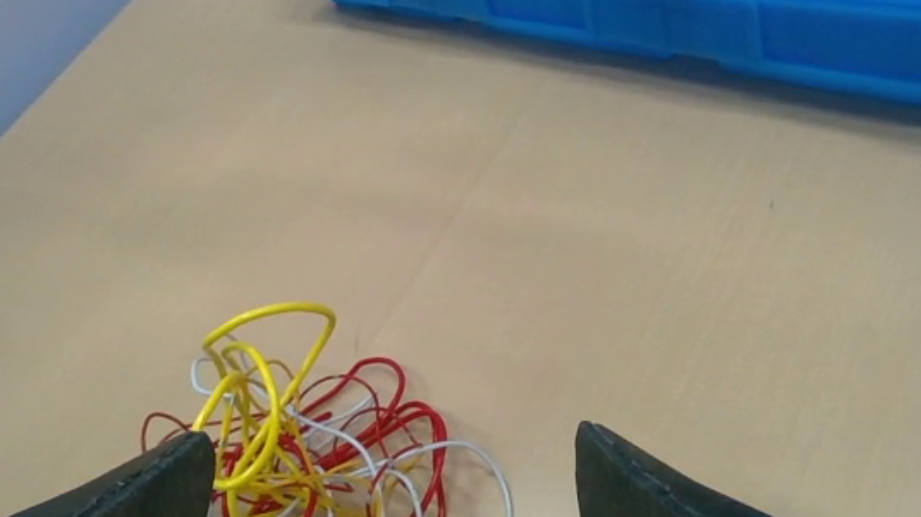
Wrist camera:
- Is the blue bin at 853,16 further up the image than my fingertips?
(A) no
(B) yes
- B
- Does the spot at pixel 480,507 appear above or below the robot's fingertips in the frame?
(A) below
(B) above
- A
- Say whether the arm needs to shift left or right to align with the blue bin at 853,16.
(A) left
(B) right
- B
